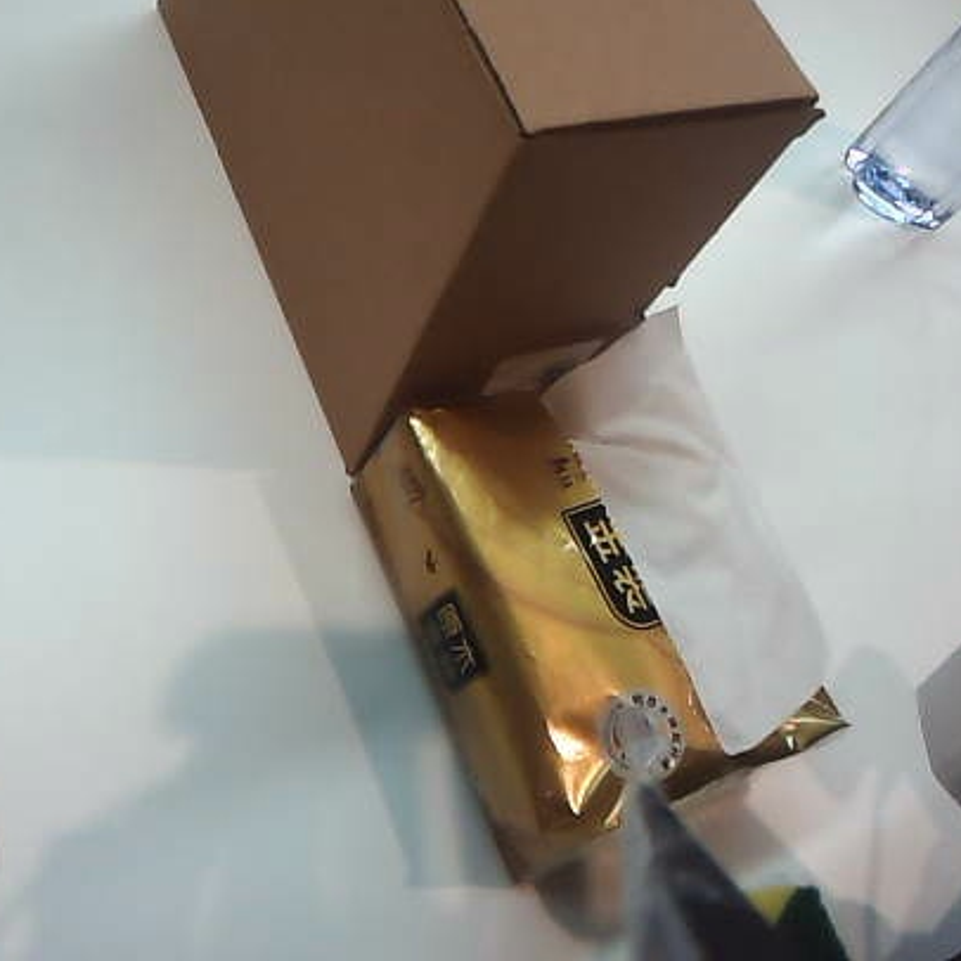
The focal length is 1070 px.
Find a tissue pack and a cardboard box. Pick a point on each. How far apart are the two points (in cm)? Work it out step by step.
Tissue pack: at (529, 607), depth ≈ 30.7 cm
Cardboard box: at (491, 86), depth ≈ 24.5 cm
Gap in the image plane ≈ 13.2 cm
Depth gap = 30.7 - 24.5 = 6.2 cm
Total distance = sqrt(gap in the image plane^2 + depth gap^2) = sqrt(13.2^2 + 6.2^2) = 14.6 cm
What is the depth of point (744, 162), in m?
0.283
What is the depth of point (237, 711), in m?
0.325
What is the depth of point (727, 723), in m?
0.303
